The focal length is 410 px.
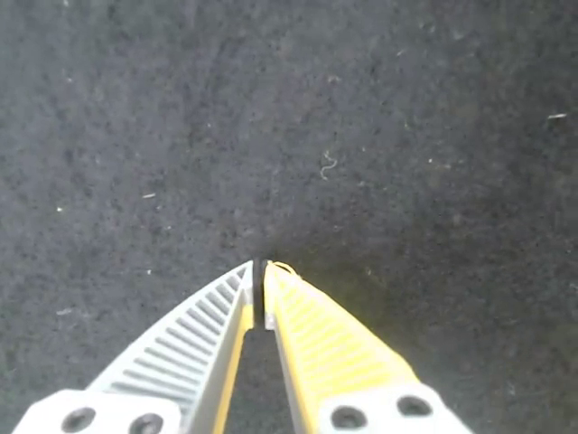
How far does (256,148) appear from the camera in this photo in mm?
115

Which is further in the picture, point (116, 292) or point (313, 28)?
point (116, 292)

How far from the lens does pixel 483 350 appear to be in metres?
0.13

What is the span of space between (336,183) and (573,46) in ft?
0.23

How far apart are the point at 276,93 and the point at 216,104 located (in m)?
0.02

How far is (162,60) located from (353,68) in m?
0.05

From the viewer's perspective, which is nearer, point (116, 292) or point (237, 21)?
point (237, 21)

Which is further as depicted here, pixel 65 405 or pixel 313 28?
pixel 313 28

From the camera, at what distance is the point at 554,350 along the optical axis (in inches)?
5.17

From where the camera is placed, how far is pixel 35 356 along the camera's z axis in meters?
0.14

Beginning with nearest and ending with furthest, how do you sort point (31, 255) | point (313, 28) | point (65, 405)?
1. point (65, 405)
2. point (313, 28)
3. point (31, 255)

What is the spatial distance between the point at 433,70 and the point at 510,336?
0.281ft

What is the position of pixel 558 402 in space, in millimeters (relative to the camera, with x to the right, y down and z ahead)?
(94, 64, 137)

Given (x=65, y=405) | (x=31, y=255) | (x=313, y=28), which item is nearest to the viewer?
(x=65, y=405)

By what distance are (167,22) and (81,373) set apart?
4.48 inches

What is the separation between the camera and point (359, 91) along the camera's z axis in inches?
4.32

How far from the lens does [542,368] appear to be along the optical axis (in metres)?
0.13

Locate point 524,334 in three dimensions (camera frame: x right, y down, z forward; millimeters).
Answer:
(77, 39, 130)

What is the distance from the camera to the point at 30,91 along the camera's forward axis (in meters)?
0.11

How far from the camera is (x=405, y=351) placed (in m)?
0.13

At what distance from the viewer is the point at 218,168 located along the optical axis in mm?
117

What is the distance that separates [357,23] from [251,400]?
12.0 centimetres

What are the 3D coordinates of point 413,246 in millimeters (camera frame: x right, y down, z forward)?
(40, 10, 122)
